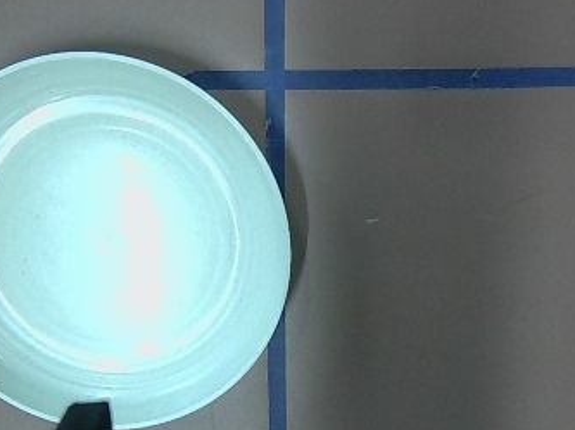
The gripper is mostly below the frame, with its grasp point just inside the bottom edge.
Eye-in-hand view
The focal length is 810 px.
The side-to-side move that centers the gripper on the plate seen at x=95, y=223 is 12.2 cm left.
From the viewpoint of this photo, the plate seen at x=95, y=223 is 42.3 cm away.
